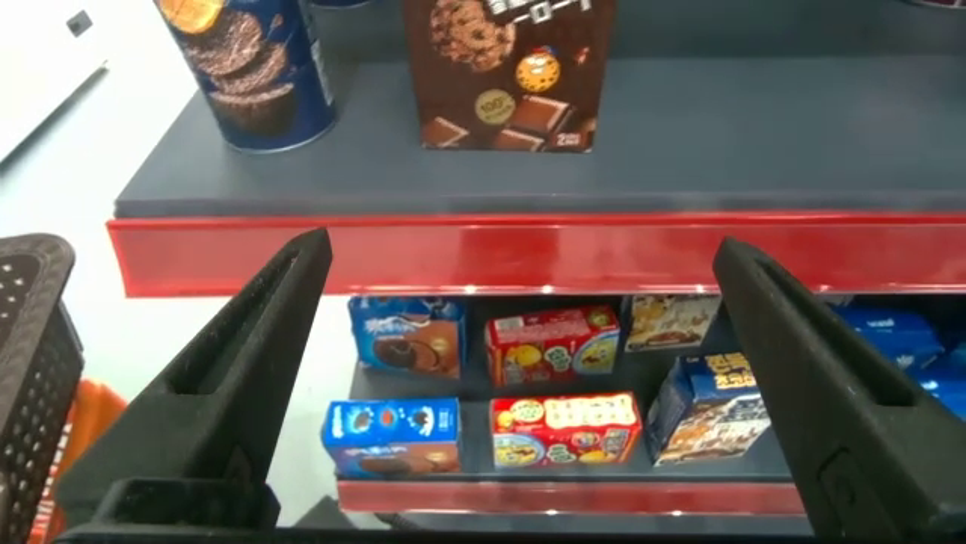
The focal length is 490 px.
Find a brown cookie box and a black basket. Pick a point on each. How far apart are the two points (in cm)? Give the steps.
Brown cookie box: at (506, 68), depth ≈ 21.1 cm
Black basket: at (30, 363), depth ≈ 23.7 cm
Gap across the image ≈ 26.6 cm
Depth gap = 23.7 - 21.1 = 2.6 cm
Straight-line distance = √(gap across the image² + depth gap²) = √(26.6² + 2.6²) = 26.7 cm
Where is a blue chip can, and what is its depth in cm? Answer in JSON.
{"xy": [254, 68], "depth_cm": 22.1}
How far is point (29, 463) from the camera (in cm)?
25.3
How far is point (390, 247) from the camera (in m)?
0.23
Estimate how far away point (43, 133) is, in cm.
165.2
